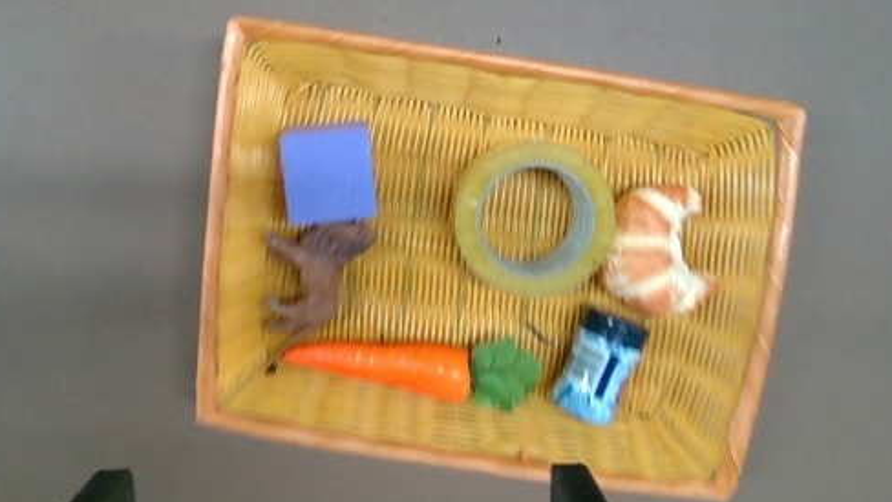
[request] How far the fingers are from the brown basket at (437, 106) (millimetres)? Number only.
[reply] 393
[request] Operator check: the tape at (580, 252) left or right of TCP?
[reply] right
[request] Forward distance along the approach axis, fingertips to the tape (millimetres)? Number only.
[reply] 333
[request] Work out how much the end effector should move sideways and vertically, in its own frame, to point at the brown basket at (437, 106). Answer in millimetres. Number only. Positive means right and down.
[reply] 48, -101
